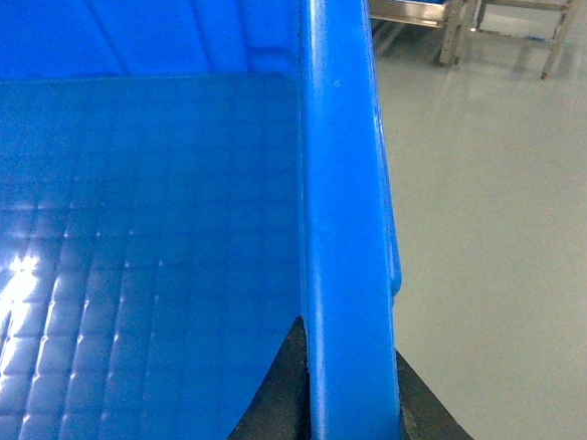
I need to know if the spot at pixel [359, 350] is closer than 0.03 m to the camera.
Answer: Nope.
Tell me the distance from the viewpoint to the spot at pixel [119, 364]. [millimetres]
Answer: About 224 mm.
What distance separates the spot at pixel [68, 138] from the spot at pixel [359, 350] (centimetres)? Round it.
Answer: About 28 cm.
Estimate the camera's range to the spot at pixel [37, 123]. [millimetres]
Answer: About 287 mm.
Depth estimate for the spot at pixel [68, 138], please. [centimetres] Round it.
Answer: About 28 cm.
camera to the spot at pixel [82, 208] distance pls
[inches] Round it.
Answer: About 10 in.
